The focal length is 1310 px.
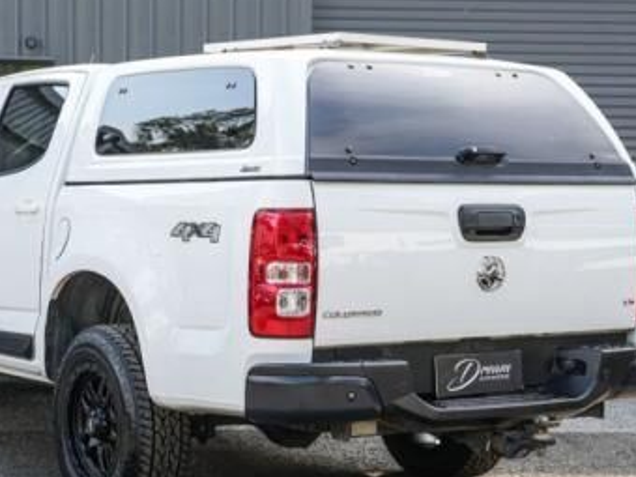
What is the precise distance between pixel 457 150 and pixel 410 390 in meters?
1.00

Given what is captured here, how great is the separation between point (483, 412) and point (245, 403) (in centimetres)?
95

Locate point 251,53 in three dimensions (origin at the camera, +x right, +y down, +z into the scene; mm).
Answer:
(-276, -769, 5462)

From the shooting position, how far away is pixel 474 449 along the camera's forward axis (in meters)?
6.39

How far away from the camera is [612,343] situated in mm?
5680

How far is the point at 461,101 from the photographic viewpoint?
5521 millimetres

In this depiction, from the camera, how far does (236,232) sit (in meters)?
4.92

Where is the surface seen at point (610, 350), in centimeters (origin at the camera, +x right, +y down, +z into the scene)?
(120, 46, 550)

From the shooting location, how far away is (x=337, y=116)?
5127 mm

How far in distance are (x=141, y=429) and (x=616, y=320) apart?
204 cm

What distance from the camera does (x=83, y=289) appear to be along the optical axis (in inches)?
240

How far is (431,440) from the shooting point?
6.59 metres

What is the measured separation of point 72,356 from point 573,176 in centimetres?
231

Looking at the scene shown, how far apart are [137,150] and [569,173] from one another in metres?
1.86

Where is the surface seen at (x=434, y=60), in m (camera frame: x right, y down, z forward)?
(0.49, -0.75, 5.61)

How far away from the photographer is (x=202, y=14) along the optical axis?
437 inches

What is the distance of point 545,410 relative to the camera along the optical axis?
17.5ft

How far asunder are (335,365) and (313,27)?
23.0 feet
